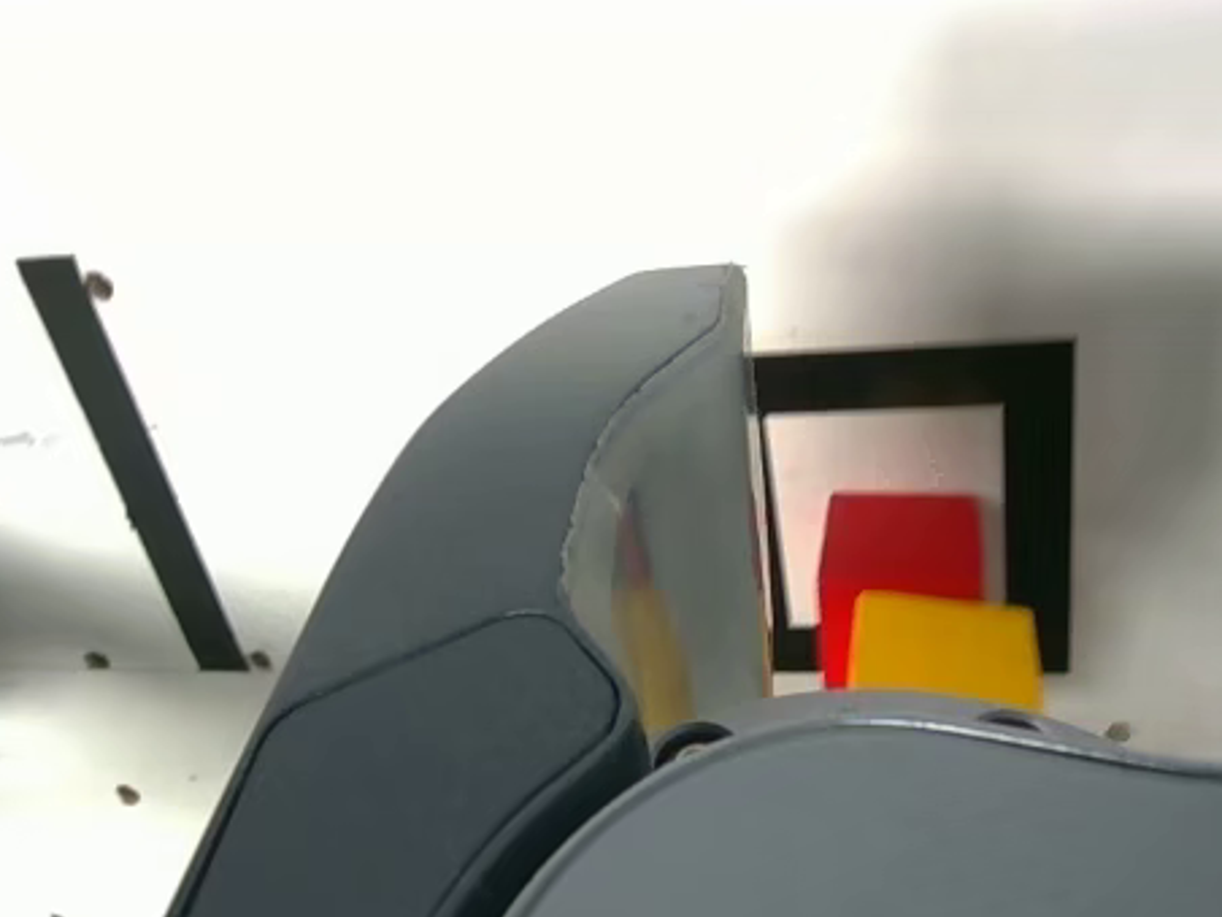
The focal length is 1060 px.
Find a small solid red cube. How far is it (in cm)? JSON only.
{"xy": [888, 542], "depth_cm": 26.7}
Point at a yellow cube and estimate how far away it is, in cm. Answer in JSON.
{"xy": [936, 645], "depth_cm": 24.0}
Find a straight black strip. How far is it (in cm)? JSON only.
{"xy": [52, 277], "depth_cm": 29.8}
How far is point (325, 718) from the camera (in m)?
0.070
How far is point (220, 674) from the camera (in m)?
0.360
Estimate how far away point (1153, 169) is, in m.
0.238
